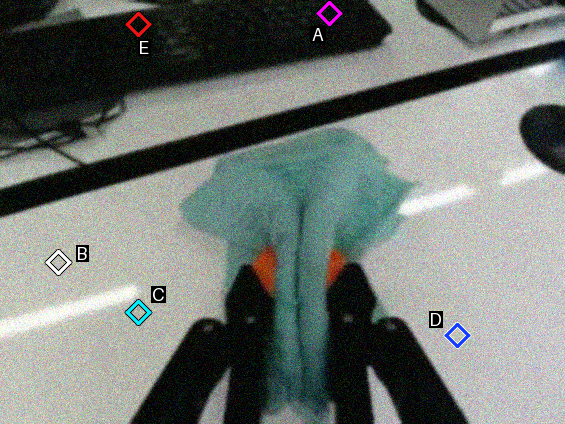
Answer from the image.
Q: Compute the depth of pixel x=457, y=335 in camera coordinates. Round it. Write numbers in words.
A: Seven inches.
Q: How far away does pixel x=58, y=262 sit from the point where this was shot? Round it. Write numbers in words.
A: Nine inches.
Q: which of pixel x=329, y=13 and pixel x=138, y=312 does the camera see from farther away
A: Pixel x=329, y=13.
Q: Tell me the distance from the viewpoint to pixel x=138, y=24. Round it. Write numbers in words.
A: Twelve inches.
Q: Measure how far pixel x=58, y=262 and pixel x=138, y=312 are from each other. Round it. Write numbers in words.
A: Three inches.
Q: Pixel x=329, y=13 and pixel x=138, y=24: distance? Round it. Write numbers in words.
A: Eight inches.
